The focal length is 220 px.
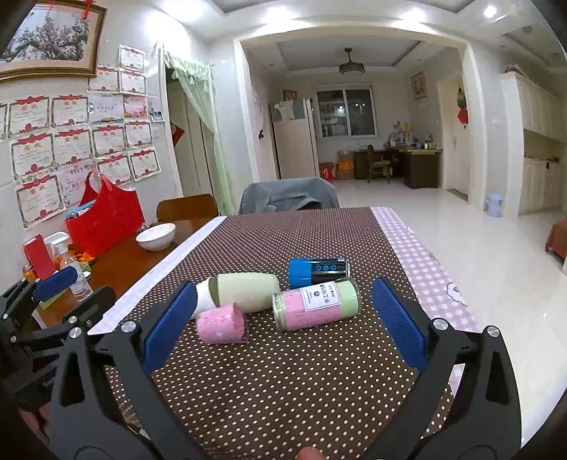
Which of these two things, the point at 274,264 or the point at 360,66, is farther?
the point at 360,66

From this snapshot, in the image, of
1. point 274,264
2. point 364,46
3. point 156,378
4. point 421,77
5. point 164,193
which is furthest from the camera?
point 421,77

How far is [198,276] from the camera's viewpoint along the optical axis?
513 mm

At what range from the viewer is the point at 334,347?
0.909 feet

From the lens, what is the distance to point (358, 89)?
4240mm

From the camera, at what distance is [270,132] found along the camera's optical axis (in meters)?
3.617

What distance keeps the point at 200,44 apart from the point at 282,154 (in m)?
2.457

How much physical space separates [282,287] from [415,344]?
391mm

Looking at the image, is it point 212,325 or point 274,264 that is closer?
point 212,325

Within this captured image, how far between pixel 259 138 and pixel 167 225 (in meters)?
2.268

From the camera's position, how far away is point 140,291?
45.2cm

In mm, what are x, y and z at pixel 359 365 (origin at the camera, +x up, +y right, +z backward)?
(-201, 103, -238)

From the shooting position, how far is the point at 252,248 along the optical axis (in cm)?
62.3

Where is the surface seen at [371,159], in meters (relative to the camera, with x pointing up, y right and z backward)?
(1.238, 1.784, -4.167)

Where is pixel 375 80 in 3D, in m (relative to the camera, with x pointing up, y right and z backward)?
(3.224, 2.109, -4.033)

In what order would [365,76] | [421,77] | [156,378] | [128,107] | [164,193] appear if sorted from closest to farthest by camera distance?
[156,378] → [128,107] → [164,193] → [421,77] → [365,76]

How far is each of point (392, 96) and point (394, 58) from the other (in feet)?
3.619

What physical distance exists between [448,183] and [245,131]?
3.504 meters

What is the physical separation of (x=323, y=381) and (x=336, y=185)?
4.268 m

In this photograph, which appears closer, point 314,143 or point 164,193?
point 164,193

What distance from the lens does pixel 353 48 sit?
9.362ft

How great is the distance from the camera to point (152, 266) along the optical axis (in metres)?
0.579

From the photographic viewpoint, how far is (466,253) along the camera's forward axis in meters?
1.441
